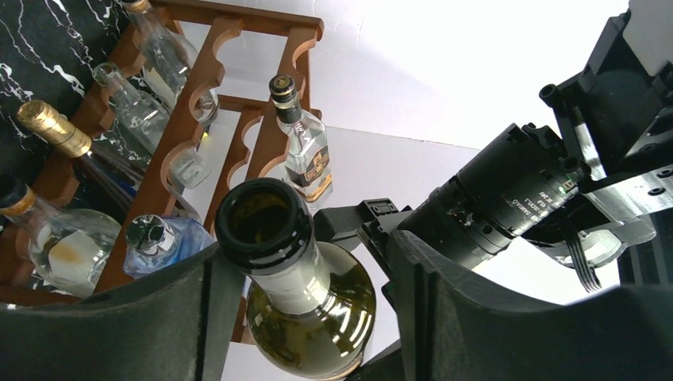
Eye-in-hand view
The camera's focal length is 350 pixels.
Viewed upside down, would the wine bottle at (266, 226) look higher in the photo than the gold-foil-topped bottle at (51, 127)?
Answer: Yes
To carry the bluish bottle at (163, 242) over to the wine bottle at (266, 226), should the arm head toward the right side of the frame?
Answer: Yes
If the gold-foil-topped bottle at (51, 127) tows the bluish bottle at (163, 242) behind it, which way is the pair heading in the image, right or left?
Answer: Left
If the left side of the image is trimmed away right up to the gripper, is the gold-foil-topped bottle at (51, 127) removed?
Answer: Yes
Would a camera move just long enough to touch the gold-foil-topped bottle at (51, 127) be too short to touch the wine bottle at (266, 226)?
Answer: No
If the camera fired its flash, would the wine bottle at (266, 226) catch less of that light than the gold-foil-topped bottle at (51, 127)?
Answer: No
